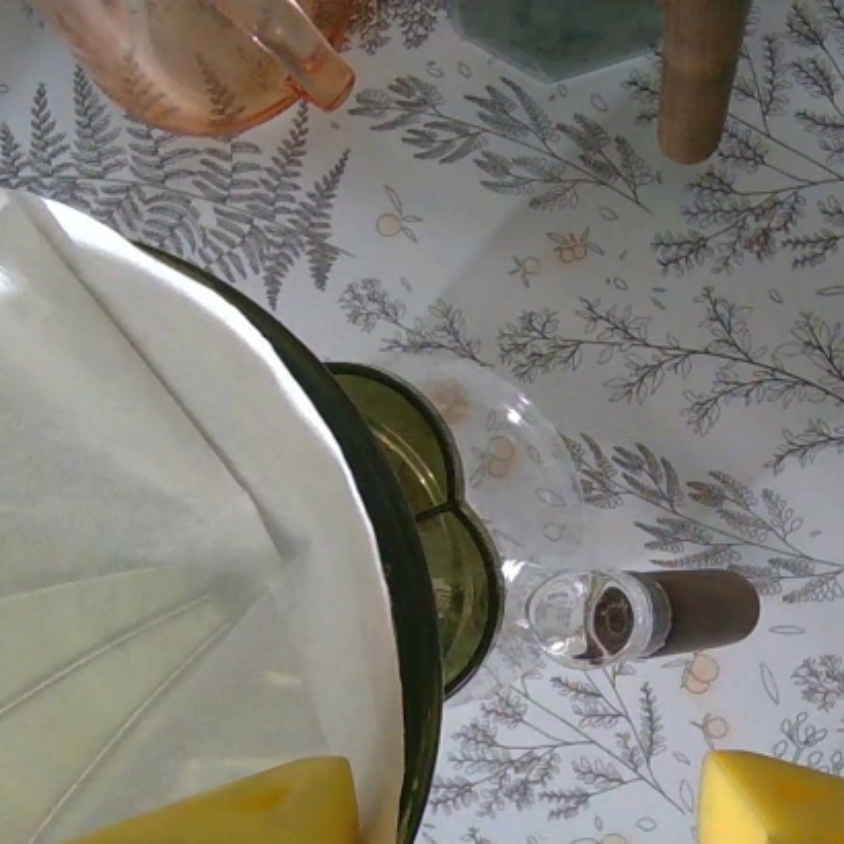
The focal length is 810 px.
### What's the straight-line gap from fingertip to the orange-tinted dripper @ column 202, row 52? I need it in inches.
12

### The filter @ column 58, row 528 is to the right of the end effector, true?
no

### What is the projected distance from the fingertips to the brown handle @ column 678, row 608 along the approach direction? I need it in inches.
3

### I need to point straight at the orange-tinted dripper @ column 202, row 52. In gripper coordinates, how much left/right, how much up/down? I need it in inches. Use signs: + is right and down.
-4, -4

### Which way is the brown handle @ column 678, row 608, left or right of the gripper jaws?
right

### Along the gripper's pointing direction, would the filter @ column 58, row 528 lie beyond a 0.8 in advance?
yes

